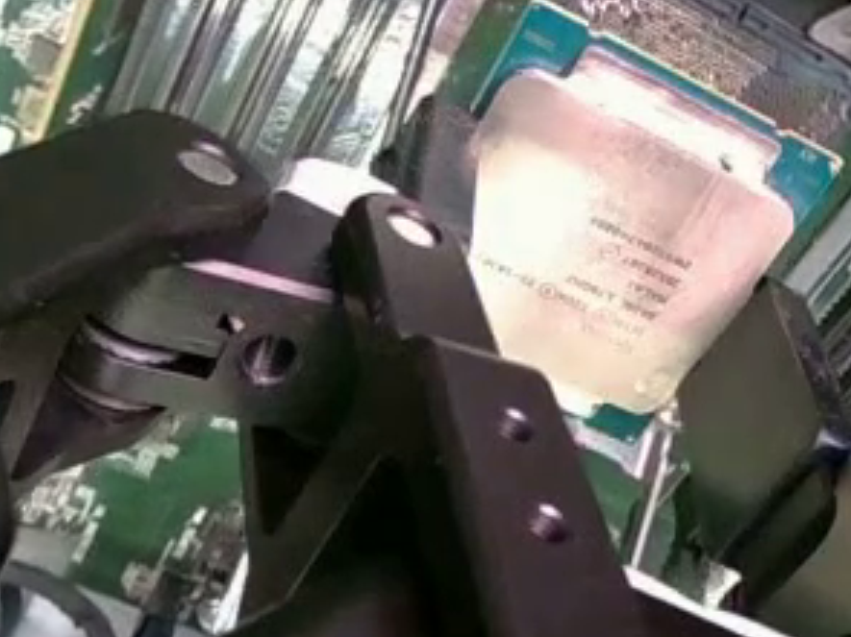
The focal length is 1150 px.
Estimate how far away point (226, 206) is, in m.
0.102
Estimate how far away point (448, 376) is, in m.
0.087
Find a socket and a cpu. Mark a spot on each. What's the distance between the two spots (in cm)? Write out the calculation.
Socket: at (708, 4), depth ≈ 16.6 cm
Cpu: at (630, 243), depth ≈ 14.7 cm
Gap across the image ≈ 3.9 cm
Depth gap = 16.6 − 14.7 = 1.9 cm
Distance = √(gap across the image² + depth gap²) = √(3.9² + 1.9²) = 4.3 cm
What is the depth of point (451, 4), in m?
0.169
